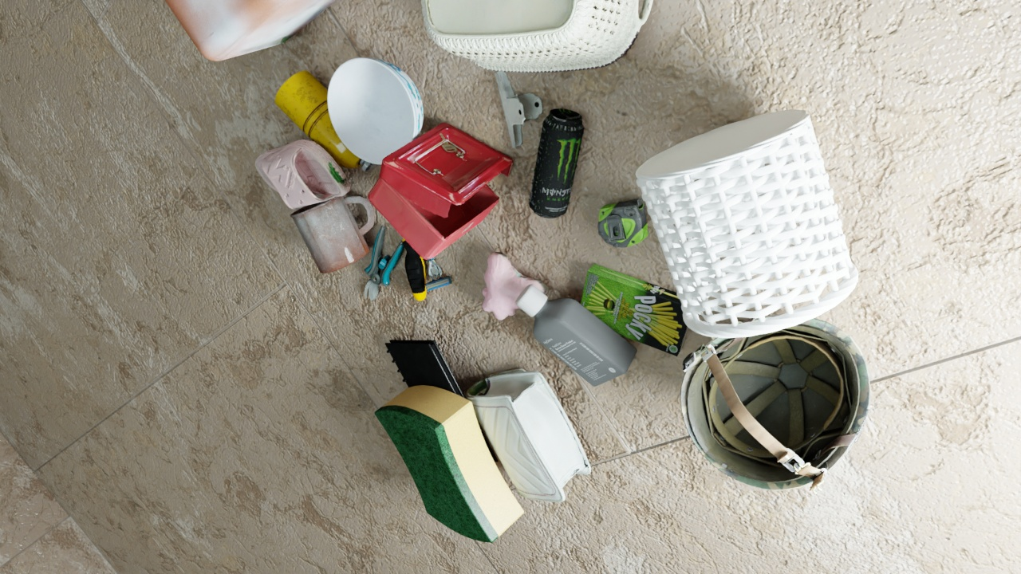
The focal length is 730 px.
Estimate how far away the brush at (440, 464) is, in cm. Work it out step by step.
Edge pixels: (410, 386), (493, 541)
Real size across the view ≈ 28.9 cm
Apparent size = √((493 − 410)² + (541 − 386)²) = 176 px
Depth = focal length × real size ÷ apparent size = 730 × 28.9 ÷ 176 = 119.9 cm
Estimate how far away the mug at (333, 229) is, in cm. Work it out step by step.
Edge pixels: (306, 245), (375, 211)
Real size across the view ≈ 12.3 cm
Apparent size = √((375 − 306)² + (245 − 211)²) = 77 px
Depth = focal length × real size ÷ apparent size = 730 × 12.3 ÷ 77 = 116.6 cm
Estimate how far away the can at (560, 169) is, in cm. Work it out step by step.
Edge pixels: (566, 108), (545, 217)
Real size across the view ≈ 14.3 cm
Apparent size = √((566 − 545)² + (217 − 108)²) = 111 px
Depth = focal length × real size ÷ apparent size = 730 × 14.3 ÷ 111 = 94.0 cm
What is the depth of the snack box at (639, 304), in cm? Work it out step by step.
Edge pixels: (582, 292), (686, 329)
Real size across the view ≈ 15.1 cm
Apparent size = √((686 − 582)² + (329 − 292)²) = 110 px
Depth = focal length × real size ÷ apparent size = 730 × 15.1 ÷ 110 = 100.2 cm
